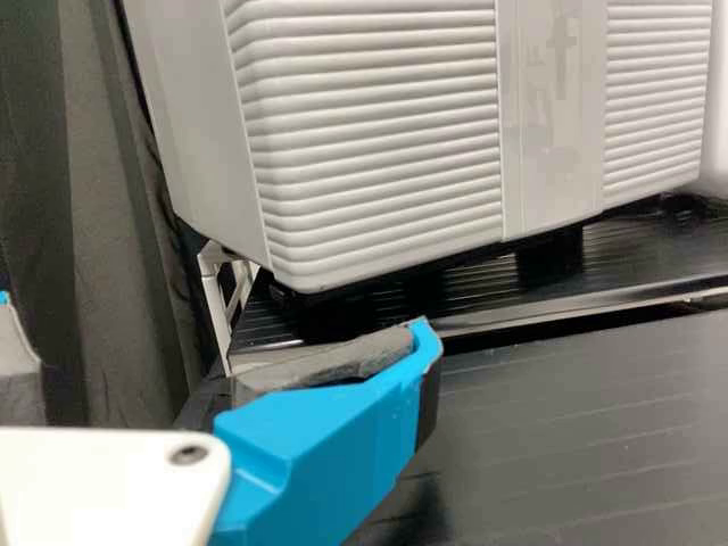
Out of point x=289, y=184 and point x=706, y=280, the one further from the camera is point x=706, y=280.
From the viewpoint of this photo, point x=499, y=27 is 0.315 m away.
Between point x=257, y=81 and point x=592, y=205, the distance is 0.264 m.
